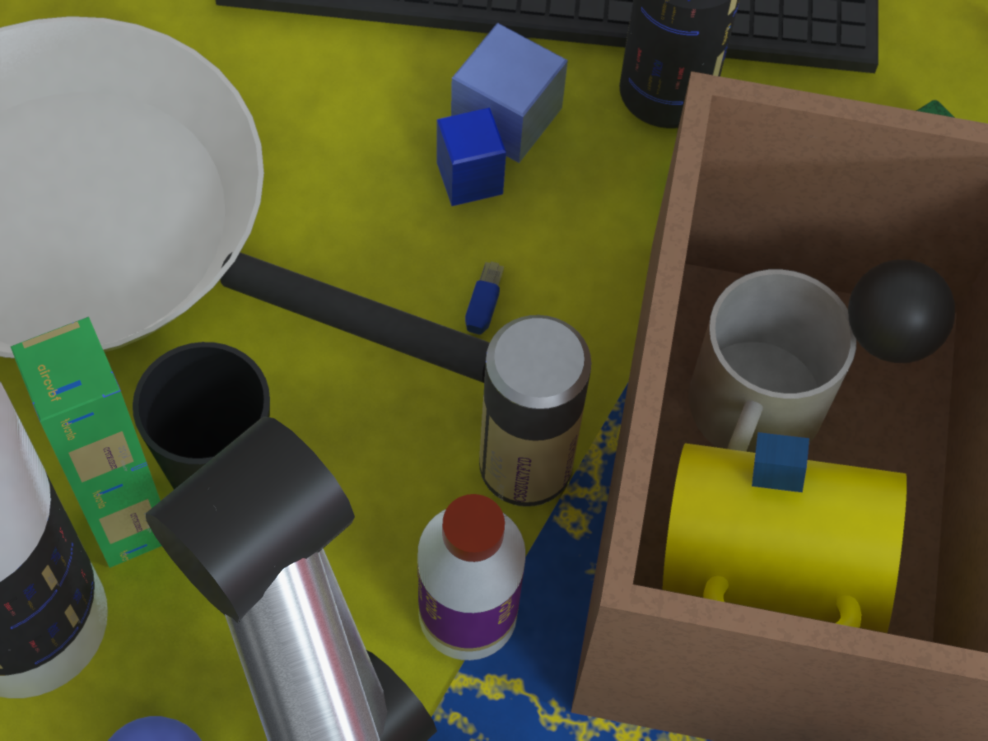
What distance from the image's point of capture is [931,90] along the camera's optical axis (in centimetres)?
109.0

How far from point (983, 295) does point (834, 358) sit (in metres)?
0.093

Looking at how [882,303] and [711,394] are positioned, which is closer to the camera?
[882,303]

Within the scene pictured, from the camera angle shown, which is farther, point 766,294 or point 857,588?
point 766,294

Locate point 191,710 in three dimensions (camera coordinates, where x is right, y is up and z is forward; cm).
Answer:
(-16.0, -18.0, 88.5)

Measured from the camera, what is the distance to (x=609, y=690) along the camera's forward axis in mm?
844

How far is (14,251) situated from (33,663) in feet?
0.911

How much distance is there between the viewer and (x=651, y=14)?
3.209 feet

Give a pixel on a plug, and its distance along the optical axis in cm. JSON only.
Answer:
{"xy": [484, 299], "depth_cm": 99.0}

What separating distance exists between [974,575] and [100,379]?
1.457 ft

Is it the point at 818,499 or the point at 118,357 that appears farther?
the point at 118,357

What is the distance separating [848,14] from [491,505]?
47.8 centimetres

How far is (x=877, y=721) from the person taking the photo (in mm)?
807

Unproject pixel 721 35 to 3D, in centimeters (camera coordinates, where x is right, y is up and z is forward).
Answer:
(13.5, 19.9, 99.2)

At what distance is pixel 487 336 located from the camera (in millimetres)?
995

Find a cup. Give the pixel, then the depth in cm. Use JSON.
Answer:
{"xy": [198, 405], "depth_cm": 90.0}

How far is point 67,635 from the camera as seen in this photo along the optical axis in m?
0.847

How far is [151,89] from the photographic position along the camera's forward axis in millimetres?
1052

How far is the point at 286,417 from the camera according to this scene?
965mm
